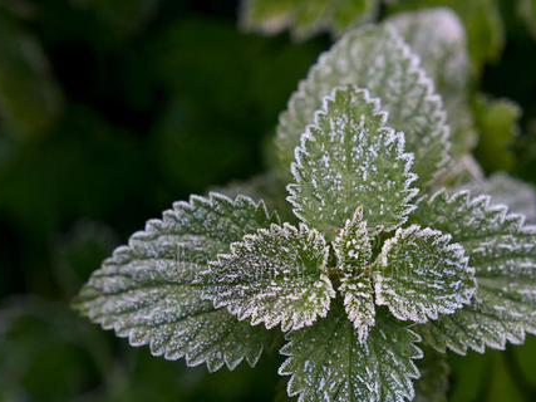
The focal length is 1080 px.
**Question:** In this picture, how far from the camera is the nettle plant seen at (x=350, y=259)? Tell me briefly.
**Answer:** It's about 7.2 inches away.

